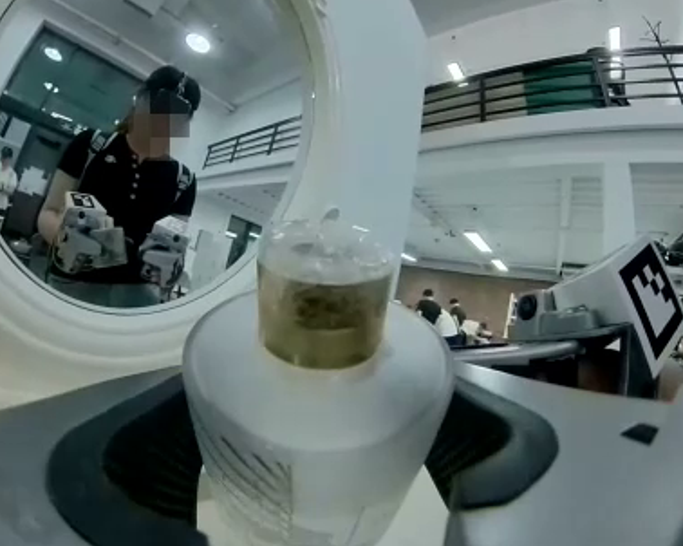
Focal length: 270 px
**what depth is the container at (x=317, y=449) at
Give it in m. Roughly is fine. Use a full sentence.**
In camera coordinates, the container at (x=317, y=449) has a depth of 0.07 metres.

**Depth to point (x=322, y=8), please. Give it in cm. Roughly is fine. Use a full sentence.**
Point (x=322, y=8) sits 34 centimetres from the camera.

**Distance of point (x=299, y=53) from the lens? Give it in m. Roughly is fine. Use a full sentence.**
Relative to the camera, point (x=299, y=53) sits at a depth of 0.38 metres.

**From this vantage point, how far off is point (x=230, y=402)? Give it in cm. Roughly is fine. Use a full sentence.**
Seen from the camera, point (x=230, y=402) lies at a depth of 7 centimetres.

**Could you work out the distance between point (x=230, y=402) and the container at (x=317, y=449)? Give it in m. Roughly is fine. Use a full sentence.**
The distance from point (x=230, y=402) to the container at (x=317, y=449) is 0.03 metres.

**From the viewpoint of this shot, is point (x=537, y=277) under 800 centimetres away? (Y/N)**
Y.

